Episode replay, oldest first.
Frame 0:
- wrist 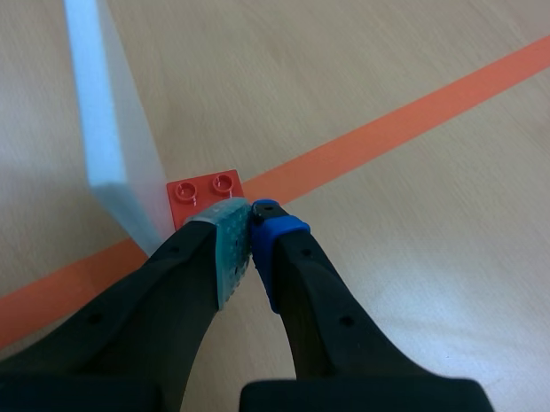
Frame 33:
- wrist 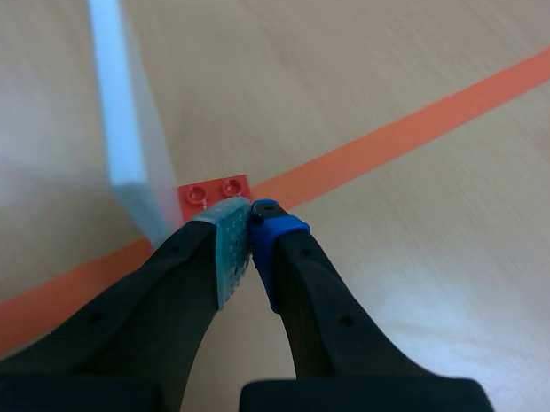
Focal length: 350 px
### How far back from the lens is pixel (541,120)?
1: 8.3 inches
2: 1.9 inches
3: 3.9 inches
1: 8.3 inches

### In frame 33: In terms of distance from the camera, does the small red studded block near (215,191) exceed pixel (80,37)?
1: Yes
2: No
2: No

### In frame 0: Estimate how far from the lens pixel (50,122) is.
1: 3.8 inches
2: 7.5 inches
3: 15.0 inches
2: 7.5 inches

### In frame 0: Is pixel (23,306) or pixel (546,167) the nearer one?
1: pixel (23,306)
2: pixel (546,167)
1: pixel (23,306)

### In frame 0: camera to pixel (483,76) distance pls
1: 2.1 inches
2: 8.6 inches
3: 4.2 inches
2: 8.6 inches

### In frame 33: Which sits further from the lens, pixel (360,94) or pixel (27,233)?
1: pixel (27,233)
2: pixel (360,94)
2: pixel (360,94)

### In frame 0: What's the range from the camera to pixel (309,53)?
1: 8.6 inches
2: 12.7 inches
1: 8.6 inches

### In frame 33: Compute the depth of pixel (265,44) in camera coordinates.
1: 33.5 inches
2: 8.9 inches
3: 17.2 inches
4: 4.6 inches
2: 8.9 inches

